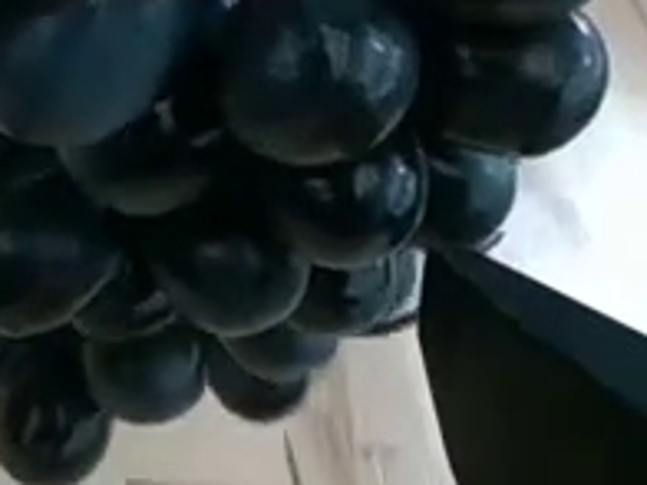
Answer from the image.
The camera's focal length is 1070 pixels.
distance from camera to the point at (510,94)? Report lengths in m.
It's about 0.094m away.

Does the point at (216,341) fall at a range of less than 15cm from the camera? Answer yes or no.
yes

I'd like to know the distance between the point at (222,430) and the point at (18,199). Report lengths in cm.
About 18.0cm, straight-line.

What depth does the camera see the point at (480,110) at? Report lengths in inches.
Depth: 3.7in.

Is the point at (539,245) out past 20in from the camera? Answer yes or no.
no

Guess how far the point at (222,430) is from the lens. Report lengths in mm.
Maybe 272mm.

